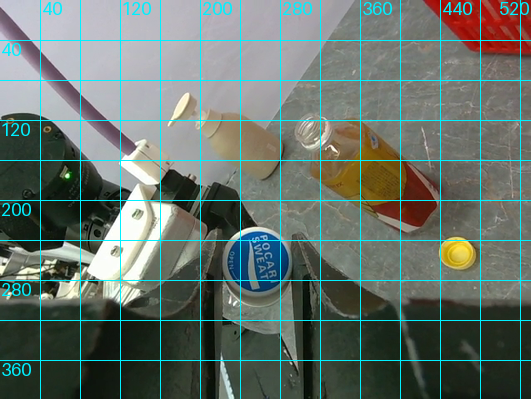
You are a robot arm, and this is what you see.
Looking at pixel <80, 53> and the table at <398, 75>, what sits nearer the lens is the table at <398, 75>.
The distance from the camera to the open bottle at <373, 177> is 29.9 cm.
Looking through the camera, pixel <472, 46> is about 37.2 cm away.
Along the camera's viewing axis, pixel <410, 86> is 45.0 cm out.
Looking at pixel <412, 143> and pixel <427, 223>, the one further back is pixel <412, 143>.
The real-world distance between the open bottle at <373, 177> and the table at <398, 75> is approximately 26.0 cm.
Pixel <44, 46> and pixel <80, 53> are 5.6 cm apart.
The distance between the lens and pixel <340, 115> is 54.0 cm.
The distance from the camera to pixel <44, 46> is 57.0 cm.
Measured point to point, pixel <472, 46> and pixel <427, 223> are 21.4 cm apart.
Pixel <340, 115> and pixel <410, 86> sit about 12.1 cm from each other.
